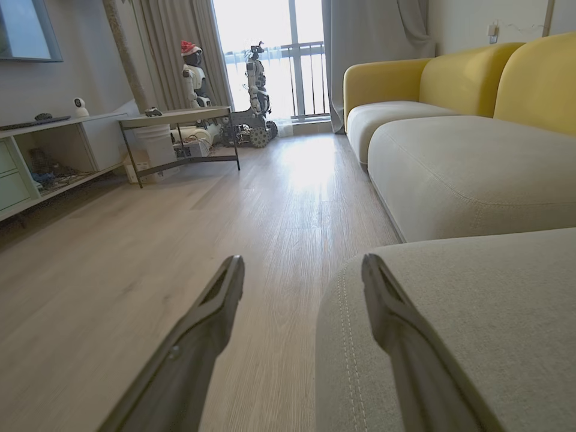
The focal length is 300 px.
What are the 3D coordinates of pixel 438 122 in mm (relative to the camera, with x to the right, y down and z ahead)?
(634, -394, 1220)

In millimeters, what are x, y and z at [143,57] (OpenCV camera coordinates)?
(-1448, -1589, 3008)

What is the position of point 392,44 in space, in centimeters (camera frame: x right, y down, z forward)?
(109.0, -179.4, 305.1)

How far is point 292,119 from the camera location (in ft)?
12.374

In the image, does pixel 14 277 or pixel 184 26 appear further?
pixel 184 26

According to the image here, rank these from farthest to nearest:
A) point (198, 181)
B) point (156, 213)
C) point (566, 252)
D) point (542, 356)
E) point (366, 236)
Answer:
1. point (198, 181)
2. point (156, 213)
3. point (366, 236)
4. point (566, 252)
5. point (542, 356)

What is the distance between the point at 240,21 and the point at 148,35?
993 millimetres

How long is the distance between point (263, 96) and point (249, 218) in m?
2.144

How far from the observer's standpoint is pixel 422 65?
2373 millimetres

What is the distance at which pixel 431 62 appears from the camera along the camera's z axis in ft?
7.408

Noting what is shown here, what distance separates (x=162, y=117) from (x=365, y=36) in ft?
7.730

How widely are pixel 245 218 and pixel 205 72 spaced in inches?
102.60

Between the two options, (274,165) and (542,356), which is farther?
(274,165)

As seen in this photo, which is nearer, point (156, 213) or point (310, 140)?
point (156, 213)

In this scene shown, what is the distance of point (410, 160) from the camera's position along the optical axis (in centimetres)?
87.5

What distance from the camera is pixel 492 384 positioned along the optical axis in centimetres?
20.2

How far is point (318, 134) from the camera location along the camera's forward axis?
3496 millimetres

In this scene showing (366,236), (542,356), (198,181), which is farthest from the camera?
(198,181)

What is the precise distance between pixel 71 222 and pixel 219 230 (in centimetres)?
96.4

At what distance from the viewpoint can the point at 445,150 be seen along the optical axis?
80.2 cm

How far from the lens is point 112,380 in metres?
0.685

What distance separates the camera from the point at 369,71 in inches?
99.01

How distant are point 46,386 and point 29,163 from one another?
1.723 meters
